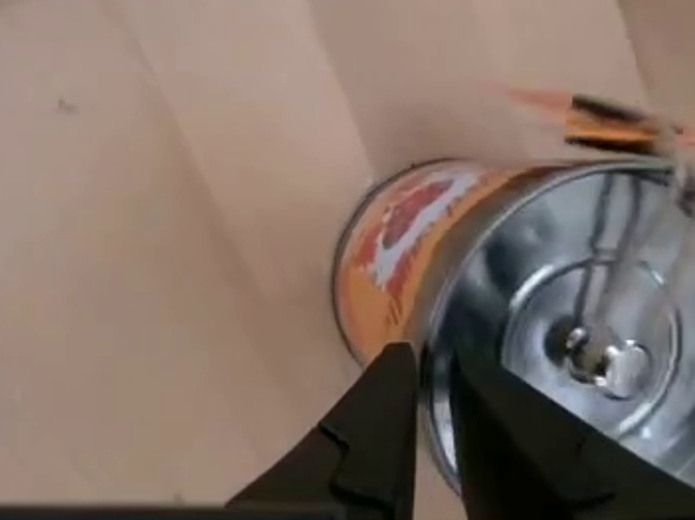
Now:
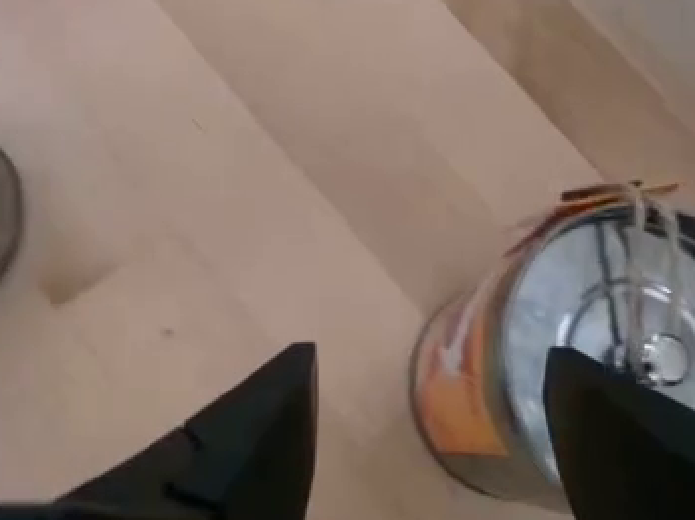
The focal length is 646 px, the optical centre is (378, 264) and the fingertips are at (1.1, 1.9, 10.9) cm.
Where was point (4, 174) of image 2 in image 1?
out of view
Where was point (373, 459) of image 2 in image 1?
[273, 319]
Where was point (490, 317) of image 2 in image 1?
[437, 257]
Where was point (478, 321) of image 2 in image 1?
[424, 249]
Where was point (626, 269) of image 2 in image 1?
[623, 239]
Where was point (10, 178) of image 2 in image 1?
out of view
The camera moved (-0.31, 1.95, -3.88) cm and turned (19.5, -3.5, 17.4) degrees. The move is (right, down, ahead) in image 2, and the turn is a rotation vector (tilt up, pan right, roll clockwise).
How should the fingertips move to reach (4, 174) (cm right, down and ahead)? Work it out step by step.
Same point in image 1: out of view, so can't triangulate
Depth ≈ 21.2 cm
Right of the camera = (x − centre x) × depth ÷ focal length = (4 − 378) × 21.2 ÷ 646 = -12.3 cm
Down from the camera = (y − centre y) × depth ÷ focal length = (174 − 264) × 21.2 ÷ 646 = -3.0 cm
Offset = (right, down, depth) − fingertips = (-12.3, -3.0, 21.2) − (1.1, 1.9, 10.9) = (-13.4, -4.9, 10.3) cm
Between the fingers? no
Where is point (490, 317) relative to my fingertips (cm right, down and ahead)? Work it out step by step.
Same point in image 1: (437, 257)
Lens distortion: small
Without the rotation = (437, 257) rotated by (-19.5, 3.5, -17.4) degrees = (511, 457)
Parallax in y = 457 − 317 = 140 px
Pixels from centre = 457 − 264 = 193 px
Depth = (focal length × move down − pixels from centre × move ahead) ÷ parallax = (646 × 1.95 − 193 × (-3.88)) ÷ 140 = (1259.7 − (-748.84)) ÷ 140 = 2008.54 ÷ 140 = 14.3 cm
Right of the camera = (x − centre x) × depth ÷ focal length = (490 − 378) × 14.3 ÷ 646 = 2.5 cm
Down from the camera = (y − centre y) × depth ÷ focal length = (317 − 264) × 14.3 ÷ 646 = 1.2 cm
Offset = (right, down, depth) − fingertips = (2.5, 1.2, 14.3) − (1.1, 1.9, 10.9) = (1.4, -0.7, 3.4) cm
Between the fingers? no
